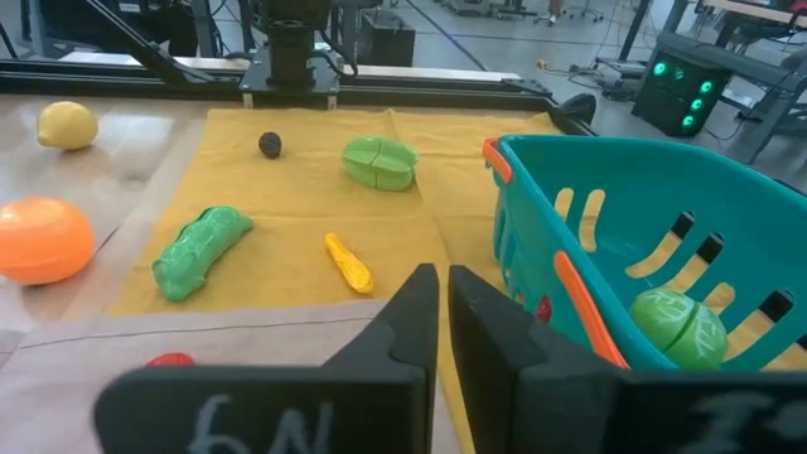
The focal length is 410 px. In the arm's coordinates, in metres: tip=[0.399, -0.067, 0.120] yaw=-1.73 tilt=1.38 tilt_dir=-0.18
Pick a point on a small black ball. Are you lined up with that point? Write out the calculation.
Small black ball: at (270, 144)
Where the gripper would land, going straight down: below the picture
Gap right in the picture: about -0.136 m
Gap up in the picture: about 0.309 m
Picture right, in the arm's axes = (cos(yaw), sin(yaw)) = (cos(-1.73), sin(-1.73)) = (-0.159, -0.987)
Picture up, in the arm's axes = (-sin(yaw), cos(yaw)) = (0.987, -0.159)
Move = gap right * picture right + gap up * picture up = -0.136 * (-0.159, -0.987) + 0.309 * (0.987, -0.159) = (0.327, 0.085) m
Goal = tip + move = (0.399, -0.067) + (0.327, 0.085) = (0.726, 0.018) m
Distance to move = sqrt(0.327^2 + 0.085^2) = 0.338 m
Lined up (within 0.02 m)? 0.338 >= 0.02, so no
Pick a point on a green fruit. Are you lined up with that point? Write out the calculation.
Green fruit: at (682, 327)
Where the gripper would land, going straight down: below the picture
Gap right in the picture: about 0.158 m
Gap up in the picture: about 0.084 m
Picture right, in the arm's axes = (cos(yaw), sin(yaw)) = (cos(-1.73), sin(-1.73)) = (-0.159, -0.987)
Picture up, in the arm's axes = (-sin(yaw), cos(yaw)) = (0.987, -0.159)
Move = gap right * picture right + gap up * picture up = 0.158 * (-0.159, -0.987) + 0.084 * (0.987, -0.159) = (0.058, -0.169) m
Goal = tip + move = (0.399, -0.067) + (0.058, -0.169) = (0.457, -0.236) m
Distance to move = sqrt(0.058^2 + (-0.169)^2) = 0.179 m
Lined up (within 0.02 m)? 0.179 >= 0.02, so no
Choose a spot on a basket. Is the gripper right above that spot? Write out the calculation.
Basket: at (662, 183)
Where the gripper would land, going straight down: below the picture
Gap right in the picture: about 0.188 m
Gap up in the picture: about 0.192 m
Picture right, in the arm's axes = (cos(yaw), sin(yaw)) = (cos(-1.73), sin(-1.73)) = (-0.159, -0.987)
Picture up, in the arm's axes = (-sin(yaw), cos(yaw)) = (0.987, -0.159)
Move = gap right * picture right + gap up * picture up = 0.188 * (-0.159, -0.987) + 0.192 * (0.987, -0.159) = (0.160, -0.216) m
Goal = tip + move = (0.399, -0.067) + (0.160, -0.216) = (0.559, -0.283) m
Distance to move = sqrt(0.160^2 + (-0.216)^2) = 0.269 m
Lined up (within 0.02 m)? 0.269 >= 0.02, so no
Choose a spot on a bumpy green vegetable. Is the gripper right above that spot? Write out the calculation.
Bumpy green vegetable: at (214, 232)
Where the gripper would land, going straight down: below the picture
Gap right in the picture: about -0.133 m
Gap up in the picture: about 0.156 m
Picture right, in the arm's axes = (cos(yaw), sin(yaw)) = (cos(-1.73), sin(-1.73)) = (-0.159, -0.987)
Picture up, in the arm's axes = (-sin(yaw), cos(yaw)) = (0.987, -0.159)
Move = gap right * picture right + gap up * picture up = -0.133 * (-0.159, -0.987) + 0.156 * (0.987, -0.159) = (0.175, 0.106) m
Goal = tip + move = (0.399, -0.067) + (0.175, 0.106) = (0.574, 0.039) m
Distance to move = sqrt(0.175^2 + 0.106^2) = 0.205 m
Lined up (within 0.02 m)? 0.205 >= 0.02, so no
